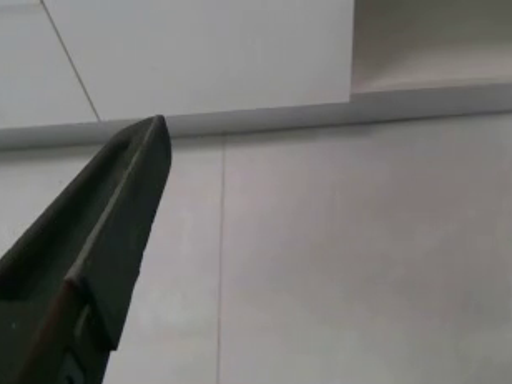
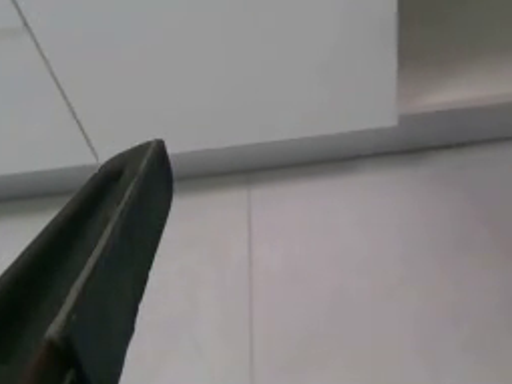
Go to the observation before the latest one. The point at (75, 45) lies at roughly 28 inches from the camera.
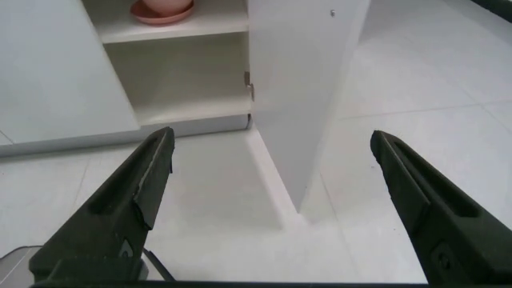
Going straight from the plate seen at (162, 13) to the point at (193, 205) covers 21 inches.
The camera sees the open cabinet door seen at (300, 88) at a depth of 18 inches.
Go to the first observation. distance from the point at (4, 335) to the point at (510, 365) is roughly 29 inches
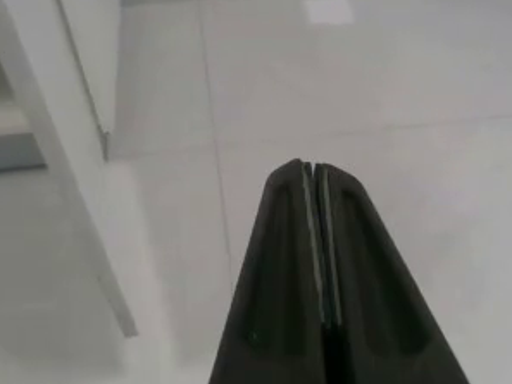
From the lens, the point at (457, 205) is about 36 inches away.
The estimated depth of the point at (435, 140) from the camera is 39 inches.
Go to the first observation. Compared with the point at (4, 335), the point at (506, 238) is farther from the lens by 28 inches.
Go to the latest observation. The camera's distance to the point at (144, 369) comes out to 29 inches.
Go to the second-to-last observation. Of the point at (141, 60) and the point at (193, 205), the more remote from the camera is the point at (141, 60).
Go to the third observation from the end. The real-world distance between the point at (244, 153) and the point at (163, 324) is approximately 10 inches.
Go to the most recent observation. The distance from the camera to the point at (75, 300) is 32 inches.
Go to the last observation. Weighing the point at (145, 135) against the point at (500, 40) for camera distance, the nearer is the point at (145, 135).
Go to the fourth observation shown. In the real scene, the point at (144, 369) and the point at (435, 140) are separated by 25 inches, point to point.
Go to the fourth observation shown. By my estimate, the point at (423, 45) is 46 inches from the camera.
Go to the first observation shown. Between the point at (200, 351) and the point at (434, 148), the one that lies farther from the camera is the point at (434, 148).
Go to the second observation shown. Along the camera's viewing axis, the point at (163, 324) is 32 inches out.
